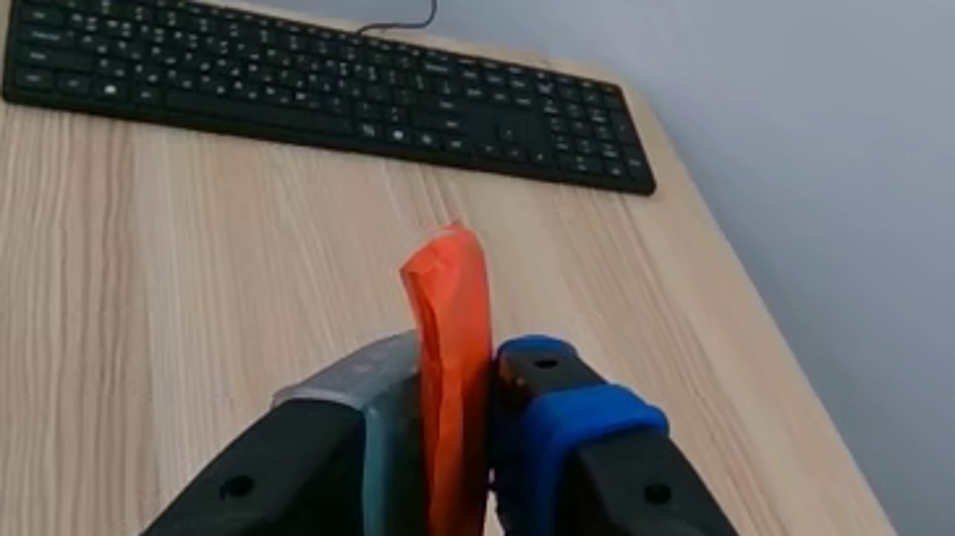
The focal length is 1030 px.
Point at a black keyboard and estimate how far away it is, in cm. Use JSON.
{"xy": [98, 48], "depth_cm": 59.2}
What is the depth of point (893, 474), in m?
0.954
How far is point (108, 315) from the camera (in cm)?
48.7
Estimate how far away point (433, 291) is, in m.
0.107
